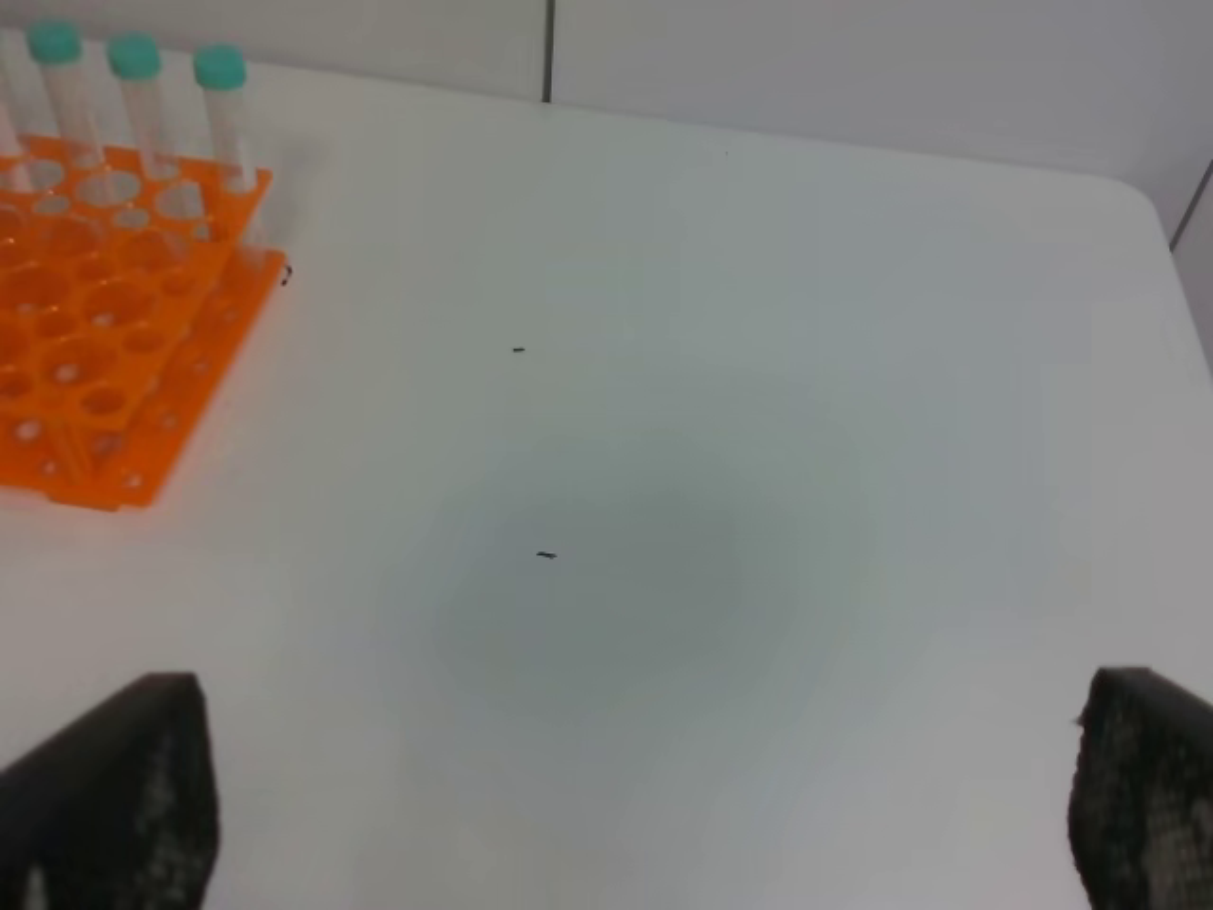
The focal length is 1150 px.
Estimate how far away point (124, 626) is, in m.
0.437
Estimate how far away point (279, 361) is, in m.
0.541
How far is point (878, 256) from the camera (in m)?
0.635
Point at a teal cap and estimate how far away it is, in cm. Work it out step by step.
Pixel: (220, 61)
Edges: (194, 67), (245, 67)
Size in the image = 245 - 194 = 51 px
Real size ≈ 2.2 cm
Depth = focal length · real size / size in the image = 1150 · 2.2 / 51 = 49.6 cm
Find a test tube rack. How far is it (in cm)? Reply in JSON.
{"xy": [127, 302], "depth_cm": 49.0}
